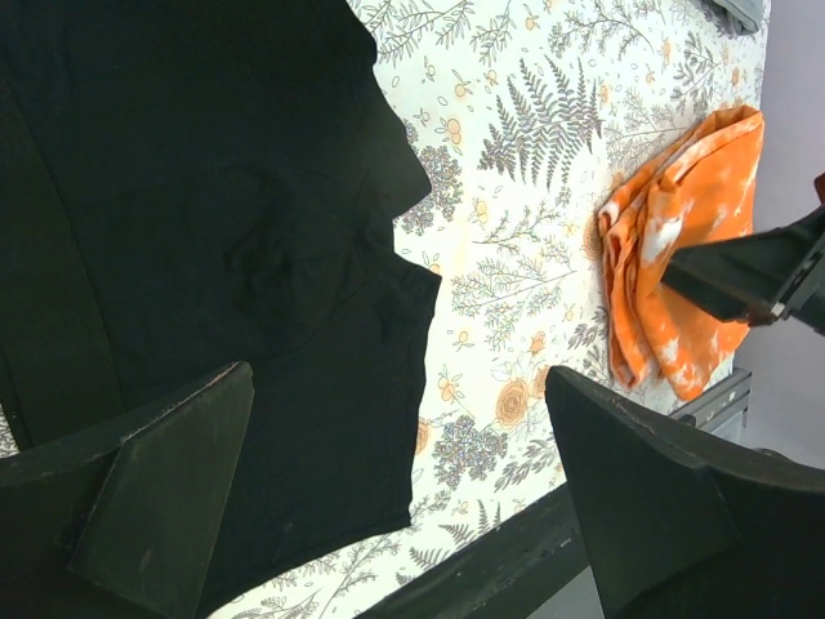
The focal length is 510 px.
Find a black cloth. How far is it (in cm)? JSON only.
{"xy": [230, 161], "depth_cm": 24.1}
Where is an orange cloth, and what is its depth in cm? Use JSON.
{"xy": [689, 196], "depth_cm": 46.2}
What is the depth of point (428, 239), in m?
0.337
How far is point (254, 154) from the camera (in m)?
0.248
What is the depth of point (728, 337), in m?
0.545
